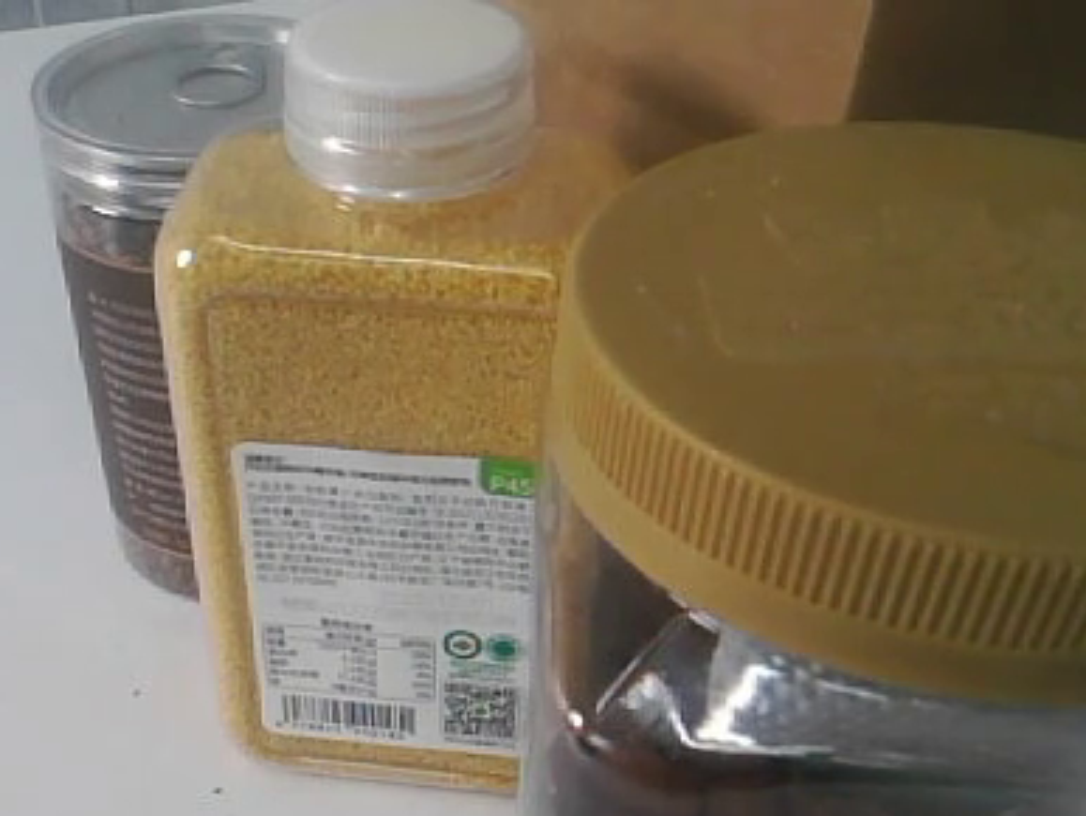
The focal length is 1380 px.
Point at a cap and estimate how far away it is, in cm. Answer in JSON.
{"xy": [412, 91], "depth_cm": 20.6}
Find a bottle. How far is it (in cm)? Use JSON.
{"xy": [361, 260], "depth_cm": 21.8}
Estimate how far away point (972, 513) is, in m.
0.125
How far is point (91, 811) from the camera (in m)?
0.304
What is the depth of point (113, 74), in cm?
30.8
